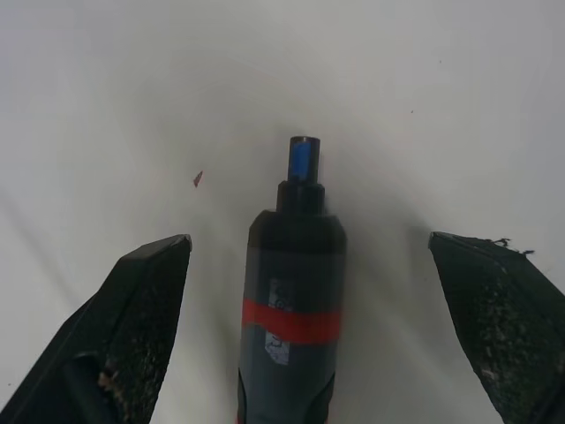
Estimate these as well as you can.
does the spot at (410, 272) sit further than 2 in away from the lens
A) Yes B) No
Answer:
A)
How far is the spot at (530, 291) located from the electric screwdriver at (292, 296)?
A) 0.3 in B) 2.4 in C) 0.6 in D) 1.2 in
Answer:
B)
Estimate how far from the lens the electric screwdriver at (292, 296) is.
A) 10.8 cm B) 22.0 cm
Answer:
A)
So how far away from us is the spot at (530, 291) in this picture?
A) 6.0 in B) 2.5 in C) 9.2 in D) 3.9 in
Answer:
B)
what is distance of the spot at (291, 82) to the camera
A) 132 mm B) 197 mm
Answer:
A)
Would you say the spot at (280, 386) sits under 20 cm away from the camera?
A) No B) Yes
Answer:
B)
